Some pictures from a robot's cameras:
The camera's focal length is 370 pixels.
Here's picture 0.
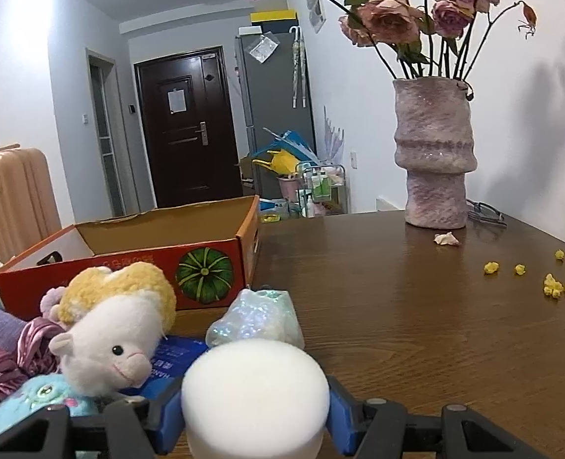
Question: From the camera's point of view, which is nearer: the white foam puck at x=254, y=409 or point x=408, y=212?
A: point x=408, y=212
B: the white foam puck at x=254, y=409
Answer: B: the white foam puck at x=254, y=409

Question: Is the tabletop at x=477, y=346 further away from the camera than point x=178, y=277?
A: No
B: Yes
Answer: A: No

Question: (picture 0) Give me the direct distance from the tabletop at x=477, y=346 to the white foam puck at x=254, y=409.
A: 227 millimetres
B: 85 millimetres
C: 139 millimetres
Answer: A: 227 millimetres

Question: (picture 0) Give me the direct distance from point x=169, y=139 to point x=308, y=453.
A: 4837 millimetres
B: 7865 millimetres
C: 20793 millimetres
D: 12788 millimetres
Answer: A: 4837 millimetres

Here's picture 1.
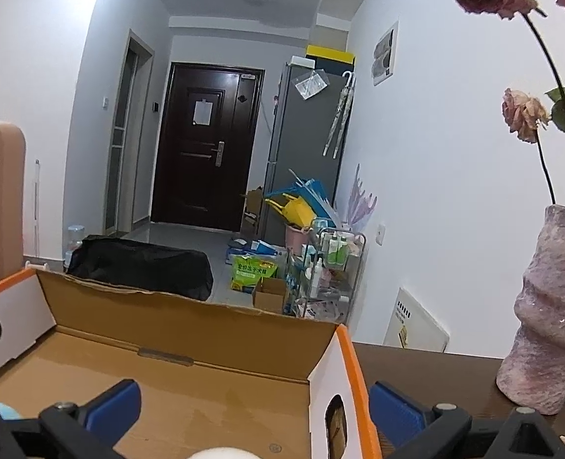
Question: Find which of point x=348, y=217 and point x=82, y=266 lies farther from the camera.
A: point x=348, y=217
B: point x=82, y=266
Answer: A: point x=348, y=217

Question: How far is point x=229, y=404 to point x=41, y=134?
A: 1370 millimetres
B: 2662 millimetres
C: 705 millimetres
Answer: B: 2662 millimetres

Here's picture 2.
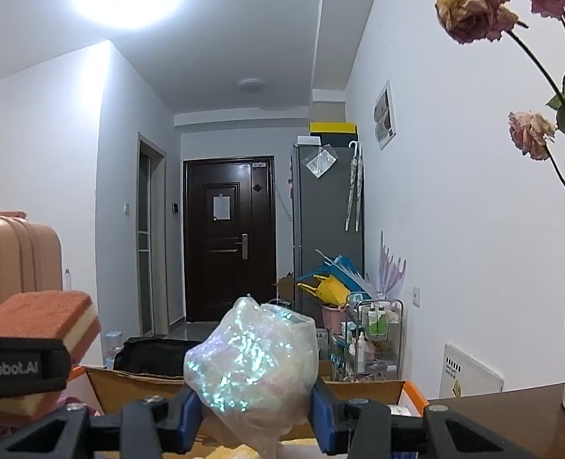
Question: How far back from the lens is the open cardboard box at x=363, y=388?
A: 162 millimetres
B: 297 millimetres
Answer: B: 297 millimetres

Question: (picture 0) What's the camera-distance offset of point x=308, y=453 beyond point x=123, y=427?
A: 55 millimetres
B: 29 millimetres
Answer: B: 29 millimetres

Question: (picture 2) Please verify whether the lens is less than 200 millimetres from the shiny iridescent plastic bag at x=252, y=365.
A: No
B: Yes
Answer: B: Yes

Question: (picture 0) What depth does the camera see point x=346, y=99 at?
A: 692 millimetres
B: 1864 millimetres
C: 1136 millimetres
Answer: B: 1864 millimetres

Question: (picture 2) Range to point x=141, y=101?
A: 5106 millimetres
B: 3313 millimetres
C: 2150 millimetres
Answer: B: 3313 millimetres

